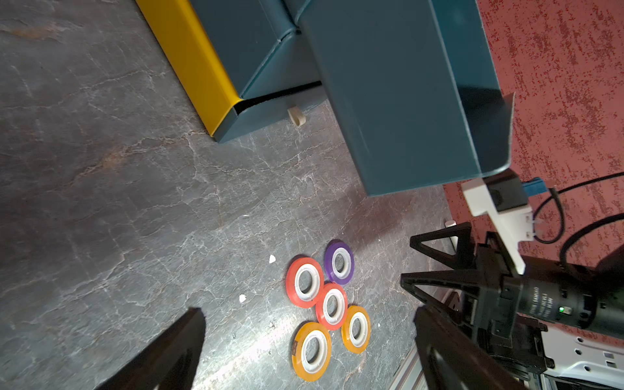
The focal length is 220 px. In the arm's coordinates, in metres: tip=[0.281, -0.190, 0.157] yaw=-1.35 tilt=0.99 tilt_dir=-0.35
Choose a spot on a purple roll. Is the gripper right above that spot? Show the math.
Purple roll: at (339, 248)
Spot straight below the gripper: (209, 292)
Gap right in the image: about 0.171 m
Gap up in the image: about 0.045 m
Image right, in the arm's axes = (cos(yaw), sin(yaw)) = (cos(-1.35), sin(-1.35)) = (0.219, -0.976)
Image up, in the arm's axes = (-sin(yaw), cos(yaw)) = (0.976, 0.219)
Move = gap right * image right + gap up * image up = 0.171 * (0.219, -0.976) + 0.045 * (0.976, 0.219) = (0.081, -0.157) m
New position = tip + move = (0.281, -0.190) + (0.081, -0.157) = (0.362, -0.347) m
Length of the move = sqrt(0.081^2 + (-0.157)^2) = 0.177 m
Lined up (within 0.02 m)? 0.177 >= 0.02, so no
